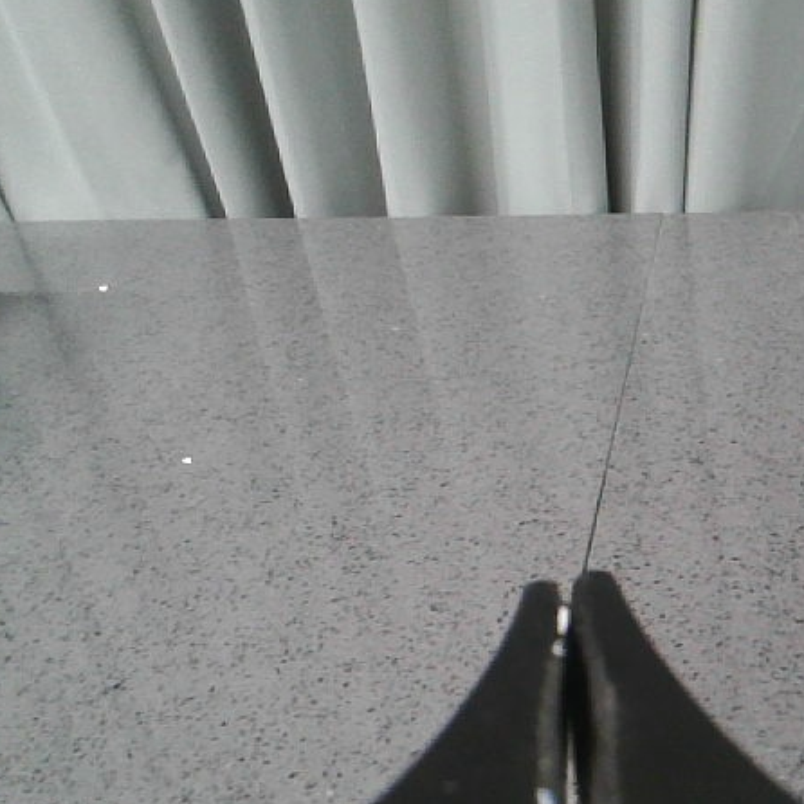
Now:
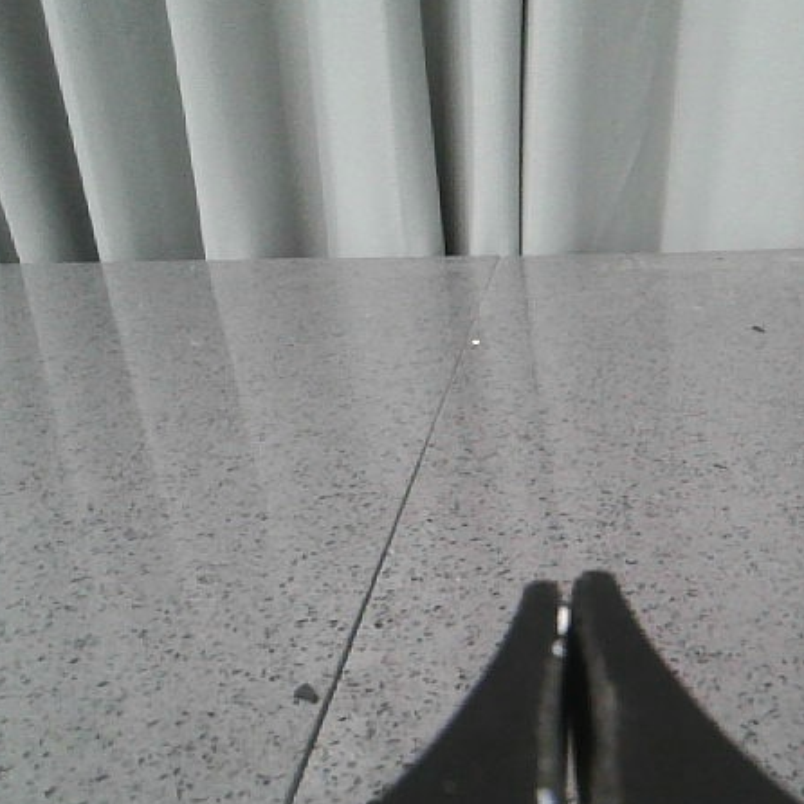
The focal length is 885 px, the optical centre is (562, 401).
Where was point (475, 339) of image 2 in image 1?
[644, 330]
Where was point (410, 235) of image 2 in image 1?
[576, 192]
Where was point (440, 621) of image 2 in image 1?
hidden
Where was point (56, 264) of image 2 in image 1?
[257, 219]
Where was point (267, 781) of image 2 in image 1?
out of view
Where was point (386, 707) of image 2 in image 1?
hidden
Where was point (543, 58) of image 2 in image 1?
[716, 16]
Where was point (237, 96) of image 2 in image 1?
[415, 61]
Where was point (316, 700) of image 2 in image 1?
hidden
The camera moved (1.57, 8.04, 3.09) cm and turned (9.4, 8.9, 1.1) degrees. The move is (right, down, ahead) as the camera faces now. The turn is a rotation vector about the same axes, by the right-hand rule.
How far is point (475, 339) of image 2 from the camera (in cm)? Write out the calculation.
Same point in image 1: (644, 330)
Lens distortion: small
Without the rotation = (644, 330) rotated by (-9.4, -8.9, -1.1) degrees = (506, 476)
Parallax in y = 476 − 339 = 137 px
Pixels from centre = 476 − 401 = 75 px
Depth = (focal length × move down − pixels from centre × move ahead) ÷ parallax = (885 × 8.04 − 75 × 3.09) ÷ 137 = (7115.4 − 231.75) ÷ 137 = 6883.65 ÷ 137 = 50.2 cm
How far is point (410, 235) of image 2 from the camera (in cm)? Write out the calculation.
Same point in image 1: (576, 192)
Lens distortion: small
Without the rotation = (576, 192) rotated by (-9.4, -8.9, -1.1) degrees = (436, 341)
Parallax in y = 341 − 235 = 106 px
Pixels from centre = 341 − 401 = -60 px
Depth = (focal length × move down − pixels from centre × move ahead) ÷ parallax = (885 × 8.04 − (-60) × 3.09) ÷ 106 = (7115.4 − (-185.4)) ÷ 106 = 7300.8 ÷ 106 = 68.9 cm
